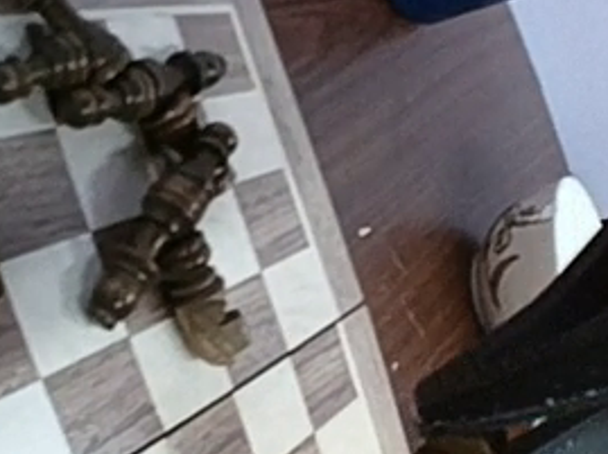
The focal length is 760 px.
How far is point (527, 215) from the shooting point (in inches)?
15.88

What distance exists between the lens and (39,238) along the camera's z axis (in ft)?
0.596

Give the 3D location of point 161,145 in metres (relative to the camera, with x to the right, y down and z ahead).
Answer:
(-0.042, -0.024, 0.219)

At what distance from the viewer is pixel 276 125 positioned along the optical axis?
0.894ft

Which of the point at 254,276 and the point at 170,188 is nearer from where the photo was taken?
the point at 170,188

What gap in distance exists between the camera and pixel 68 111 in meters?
0.187

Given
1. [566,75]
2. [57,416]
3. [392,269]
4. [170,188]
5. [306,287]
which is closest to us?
[57,416]

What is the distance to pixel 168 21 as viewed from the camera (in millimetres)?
238

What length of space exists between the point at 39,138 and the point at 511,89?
1.522 feet

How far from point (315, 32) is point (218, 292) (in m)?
0.190

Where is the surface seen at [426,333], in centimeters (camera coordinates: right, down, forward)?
(6.2, 5.4, 38.1)

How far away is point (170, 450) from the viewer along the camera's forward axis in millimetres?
201

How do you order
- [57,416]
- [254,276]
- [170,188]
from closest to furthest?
[57,416]
[170,188]
[254,276]

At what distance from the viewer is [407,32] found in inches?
17.47

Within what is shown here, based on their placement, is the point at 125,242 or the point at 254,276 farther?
the point at 254,276

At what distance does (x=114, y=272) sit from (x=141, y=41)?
7.8 centimetres

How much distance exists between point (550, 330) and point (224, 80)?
0.508 feet

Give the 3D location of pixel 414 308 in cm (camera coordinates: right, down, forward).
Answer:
(5.5, 4.1, 37.6)

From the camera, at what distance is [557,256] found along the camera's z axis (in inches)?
14.88

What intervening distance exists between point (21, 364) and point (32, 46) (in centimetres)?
8.5

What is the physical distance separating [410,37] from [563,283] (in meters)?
0.328

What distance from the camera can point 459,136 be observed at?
0.469 m
